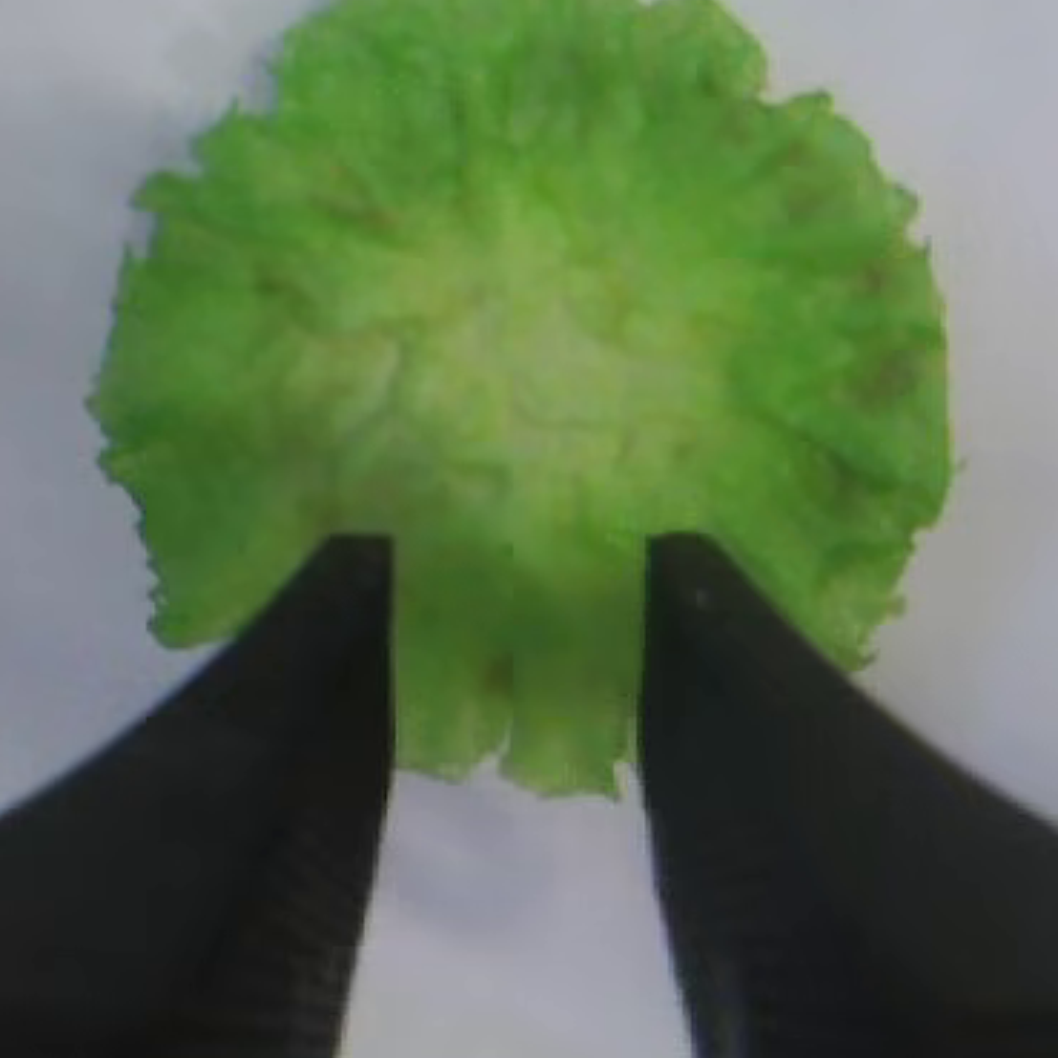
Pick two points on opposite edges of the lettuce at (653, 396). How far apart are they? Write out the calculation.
True size ≈ 11.8 cm
Edges: (117, 281), (950, 460)
Apparent size = √((950 − 117)² + (460 − 281)²) = 852 px
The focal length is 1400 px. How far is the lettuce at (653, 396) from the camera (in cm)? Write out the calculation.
Depth = focal length × true size ÷ apparent size = 1400 × 11.8 ÷ 852 = 19.4 cm
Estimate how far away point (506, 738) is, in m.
0.20
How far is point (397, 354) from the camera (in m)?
0.20
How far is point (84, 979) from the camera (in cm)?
5.4
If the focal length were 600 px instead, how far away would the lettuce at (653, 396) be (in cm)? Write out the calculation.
Depth = focal length × true size ÷ apparent size = 600 × 11.8 ÷ 852 = 8.3 cm
